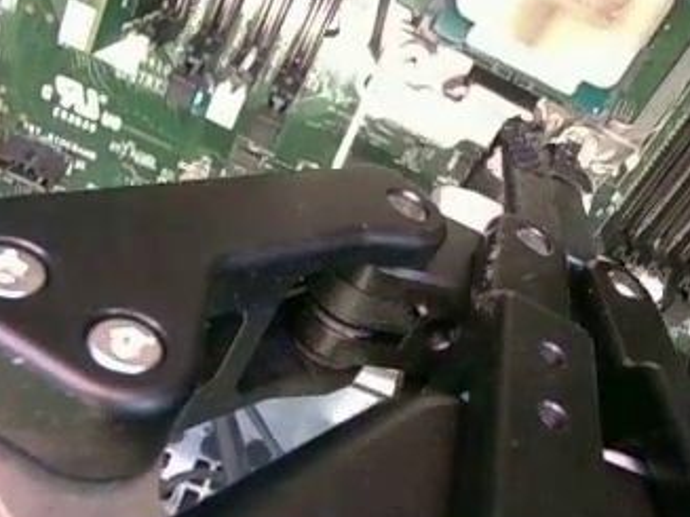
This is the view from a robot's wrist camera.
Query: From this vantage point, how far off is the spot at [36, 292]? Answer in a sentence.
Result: The spot at [36, 292] lies at roughly 2.9 in from the camera.
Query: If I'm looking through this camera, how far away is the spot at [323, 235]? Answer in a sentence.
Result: Relative to the camera, the spot at [323, 235] sits at a depth of 3.9 in.
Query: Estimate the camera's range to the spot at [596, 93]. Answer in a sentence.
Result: The picture puts the spot at [596, 93] at a depth of 7.6 in.
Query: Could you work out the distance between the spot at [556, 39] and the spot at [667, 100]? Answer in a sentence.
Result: Going straight from the spot at [556, 39] to the spot at [667, 100] covers 1.3 in.
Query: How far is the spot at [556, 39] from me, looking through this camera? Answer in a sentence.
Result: The spot at [556, 39] has a depth from the camera of 7.2 in.
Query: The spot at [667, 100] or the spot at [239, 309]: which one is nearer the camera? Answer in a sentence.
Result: Weighing the spot at [667, 100] against the spot at [239, 309] for camera distance, the nearer is the spot at [239, 309].
